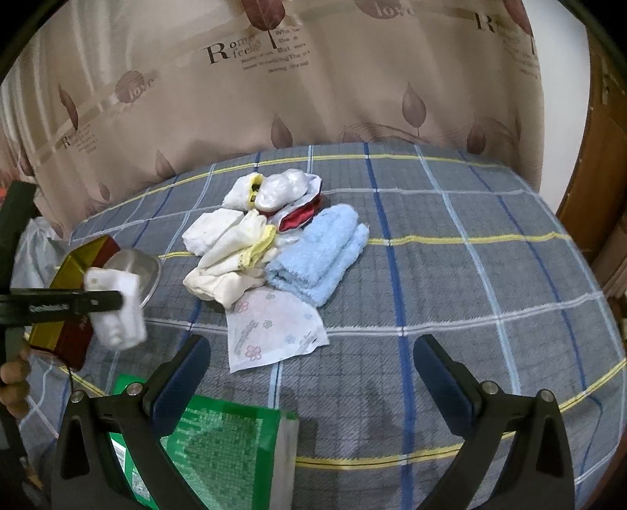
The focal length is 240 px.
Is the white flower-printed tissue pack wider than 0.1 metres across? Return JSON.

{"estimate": false}

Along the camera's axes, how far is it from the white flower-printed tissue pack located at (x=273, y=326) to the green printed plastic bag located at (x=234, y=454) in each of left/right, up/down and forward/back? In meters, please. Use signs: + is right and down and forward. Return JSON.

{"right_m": -0.008, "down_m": 0.047, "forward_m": -0.103}

